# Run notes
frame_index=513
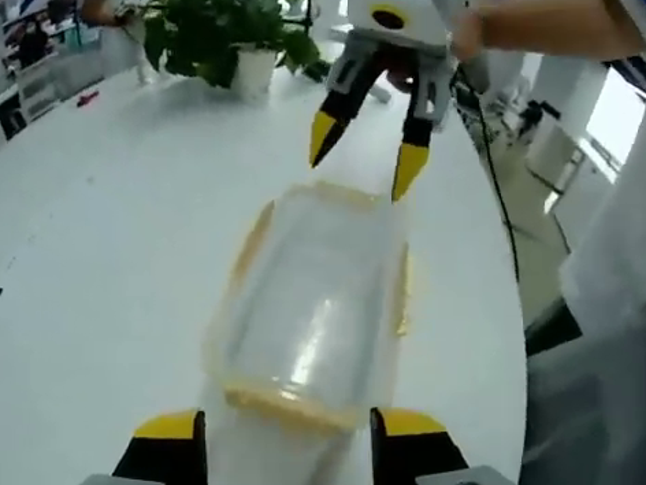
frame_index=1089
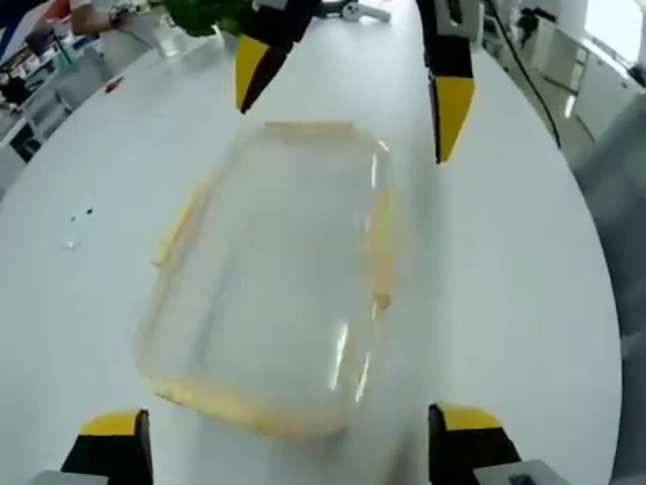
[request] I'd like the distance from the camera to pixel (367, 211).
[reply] Roughly 0.232 m.
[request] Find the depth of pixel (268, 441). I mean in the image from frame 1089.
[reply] Roughly 0.140 m.
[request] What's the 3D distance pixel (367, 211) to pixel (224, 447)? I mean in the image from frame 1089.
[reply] Roughly 0.200 m.
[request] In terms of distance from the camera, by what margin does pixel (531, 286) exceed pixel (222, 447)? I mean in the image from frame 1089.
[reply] Roughly 0.045 m.
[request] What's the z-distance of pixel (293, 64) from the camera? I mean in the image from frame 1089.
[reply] Roughly 0.437 m.
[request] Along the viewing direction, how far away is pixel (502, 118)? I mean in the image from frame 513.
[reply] Roughly 3.267 m.
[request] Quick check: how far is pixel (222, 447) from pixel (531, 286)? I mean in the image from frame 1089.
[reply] Roughly 0.248 m.
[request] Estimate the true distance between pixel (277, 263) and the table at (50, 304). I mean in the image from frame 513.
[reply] Roughly 0.242 m.
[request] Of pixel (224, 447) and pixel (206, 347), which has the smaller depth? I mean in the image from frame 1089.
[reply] Pixel (224, 447).
